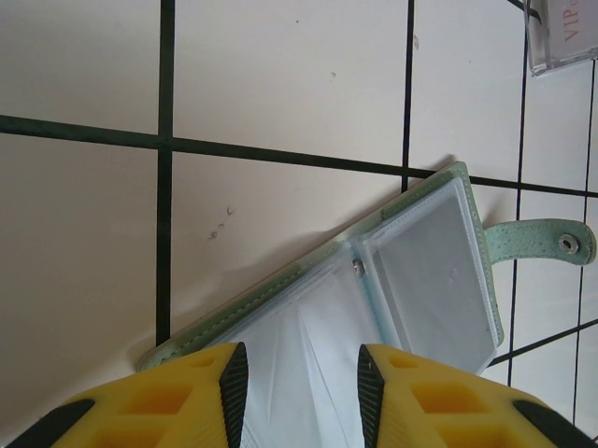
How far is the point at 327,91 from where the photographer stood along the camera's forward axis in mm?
133

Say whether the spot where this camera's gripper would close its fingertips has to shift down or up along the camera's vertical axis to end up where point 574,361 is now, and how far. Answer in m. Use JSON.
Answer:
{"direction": "down", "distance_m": 0.067}

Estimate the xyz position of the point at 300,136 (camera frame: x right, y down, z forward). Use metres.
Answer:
(0.001, -0.031, 0.128)

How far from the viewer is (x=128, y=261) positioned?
0.10 metres

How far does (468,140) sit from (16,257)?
0.612 ft

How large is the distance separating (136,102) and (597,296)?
1.159 feet

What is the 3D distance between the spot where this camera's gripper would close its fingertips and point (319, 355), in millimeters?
46

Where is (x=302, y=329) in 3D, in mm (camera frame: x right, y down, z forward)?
(2, 36, 131)

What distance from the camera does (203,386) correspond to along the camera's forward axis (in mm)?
68

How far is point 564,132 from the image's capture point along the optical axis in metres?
0.24

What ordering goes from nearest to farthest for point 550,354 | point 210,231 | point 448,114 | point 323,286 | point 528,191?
point 210,231
point 323,286
point 448,114
point 528,191
point 550,354

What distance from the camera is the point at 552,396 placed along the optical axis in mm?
254

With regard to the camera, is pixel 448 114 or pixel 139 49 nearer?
pixel 139 49

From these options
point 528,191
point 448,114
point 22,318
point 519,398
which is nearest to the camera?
point 519,398

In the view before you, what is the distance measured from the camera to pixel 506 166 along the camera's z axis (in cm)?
20.5

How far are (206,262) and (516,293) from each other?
193 millimetres

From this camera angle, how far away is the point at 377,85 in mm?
147

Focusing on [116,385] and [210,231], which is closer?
[116,385]

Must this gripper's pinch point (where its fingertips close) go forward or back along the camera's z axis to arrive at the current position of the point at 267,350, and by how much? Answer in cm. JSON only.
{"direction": "forward", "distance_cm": 2.9}

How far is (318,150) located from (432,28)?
8.7cm

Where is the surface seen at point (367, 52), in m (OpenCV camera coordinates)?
(0.027, -0.068, 0.143)

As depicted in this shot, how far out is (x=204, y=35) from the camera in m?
0.11

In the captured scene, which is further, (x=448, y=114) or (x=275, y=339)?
(x=448, y=114)

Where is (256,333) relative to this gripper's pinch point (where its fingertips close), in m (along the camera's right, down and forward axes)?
(-0.015, 0.001, 0.026)

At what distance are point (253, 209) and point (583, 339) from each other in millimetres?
297

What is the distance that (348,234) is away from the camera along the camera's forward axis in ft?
0.46

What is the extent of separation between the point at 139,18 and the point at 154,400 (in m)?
0.09
